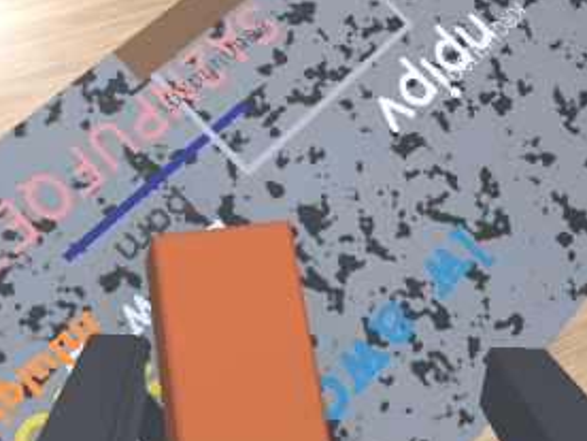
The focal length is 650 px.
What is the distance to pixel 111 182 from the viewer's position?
0.803 feet

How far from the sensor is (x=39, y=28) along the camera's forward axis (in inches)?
9.90

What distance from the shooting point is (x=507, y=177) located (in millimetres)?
292

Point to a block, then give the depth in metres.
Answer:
[241,401], 0.191 metres

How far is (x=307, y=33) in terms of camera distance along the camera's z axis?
28.3 centimetres

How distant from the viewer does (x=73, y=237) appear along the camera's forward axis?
23.6cm

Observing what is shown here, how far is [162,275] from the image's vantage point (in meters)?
0.19

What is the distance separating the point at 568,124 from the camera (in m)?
0.31

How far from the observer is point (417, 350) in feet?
0.86
